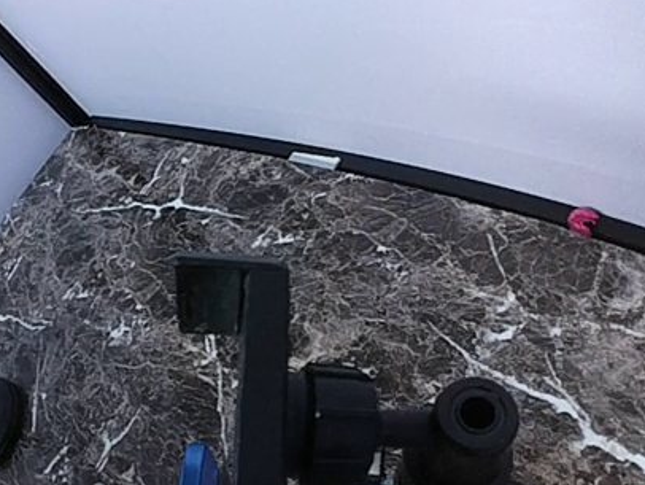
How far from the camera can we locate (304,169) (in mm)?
548

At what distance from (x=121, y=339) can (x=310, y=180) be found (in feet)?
0.805

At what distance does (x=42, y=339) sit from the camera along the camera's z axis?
0.556 metres

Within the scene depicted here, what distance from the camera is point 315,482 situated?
0.108 m

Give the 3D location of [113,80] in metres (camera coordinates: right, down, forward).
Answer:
(-0.280, -0.229, 0.692)

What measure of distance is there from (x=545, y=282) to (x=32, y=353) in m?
0.532

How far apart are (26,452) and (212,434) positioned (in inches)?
8.98

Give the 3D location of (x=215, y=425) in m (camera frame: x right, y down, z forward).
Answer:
(-0.085, 0.147, 0.417)

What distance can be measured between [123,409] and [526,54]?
0.442 meters

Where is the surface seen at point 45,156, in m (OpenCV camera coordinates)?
(-0.466, -0.156, 0.839)

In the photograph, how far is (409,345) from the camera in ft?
1.309

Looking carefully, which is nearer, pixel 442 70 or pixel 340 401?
pixel 340 401

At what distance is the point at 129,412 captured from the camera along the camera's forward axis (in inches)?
17.86

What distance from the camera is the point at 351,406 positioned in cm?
11.0

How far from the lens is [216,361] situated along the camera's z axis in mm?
452

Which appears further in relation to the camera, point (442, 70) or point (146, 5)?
point (146, 5)

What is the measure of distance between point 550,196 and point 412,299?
152 mm

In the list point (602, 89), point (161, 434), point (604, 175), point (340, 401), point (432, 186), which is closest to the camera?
point (340, 401)

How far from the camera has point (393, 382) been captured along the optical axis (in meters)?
0.387

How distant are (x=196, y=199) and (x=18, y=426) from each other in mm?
316

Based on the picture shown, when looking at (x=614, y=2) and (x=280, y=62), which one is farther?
(x=280, y=62)

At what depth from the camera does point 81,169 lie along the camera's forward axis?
72.8 cm

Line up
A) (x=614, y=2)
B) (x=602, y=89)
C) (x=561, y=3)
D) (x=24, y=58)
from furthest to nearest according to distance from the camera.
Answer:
(x=24, y=58) → (x=602, y=89) → (x=561, y=3) → (x=614, y=2)
